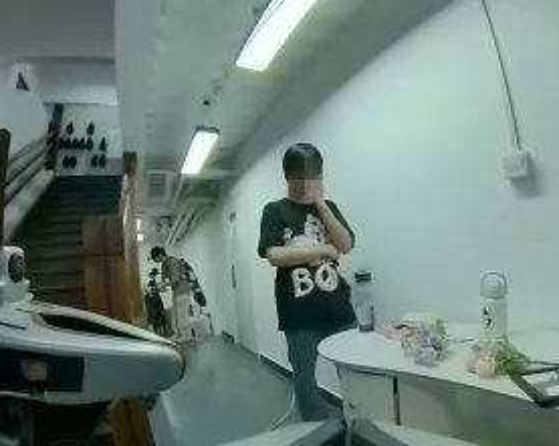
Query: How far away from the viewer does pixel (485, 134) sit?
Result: That's 96.5 centimeters.
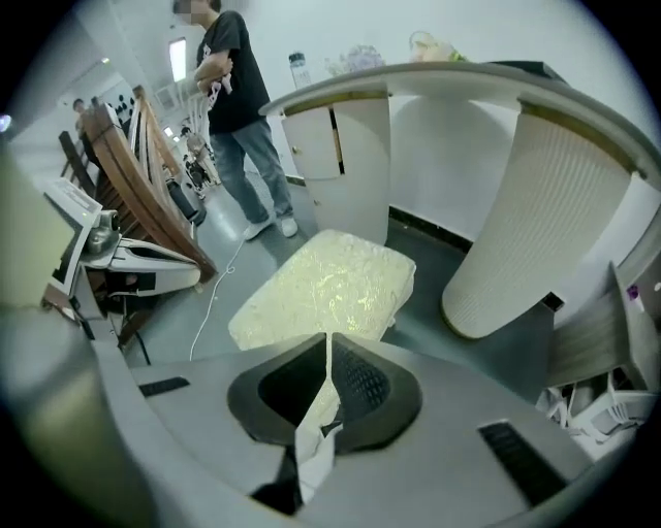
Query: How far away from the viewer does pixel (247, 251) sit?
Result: That's 112.3 centimeters.
